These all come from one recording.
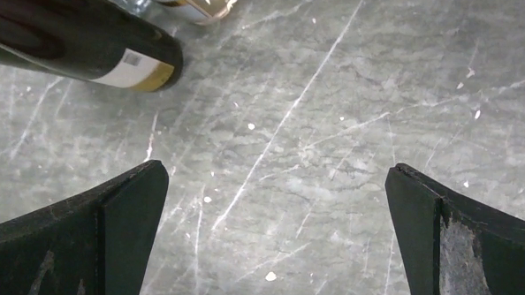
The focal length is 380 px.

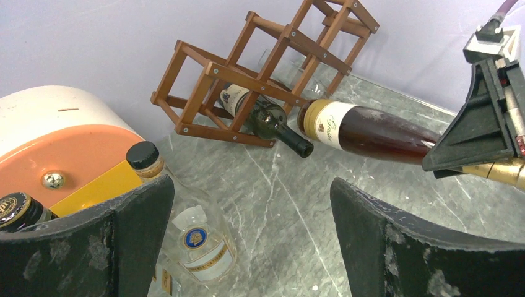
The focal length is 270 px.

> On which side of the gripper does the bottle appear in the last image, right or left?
right
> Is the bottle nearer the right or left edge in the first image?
left
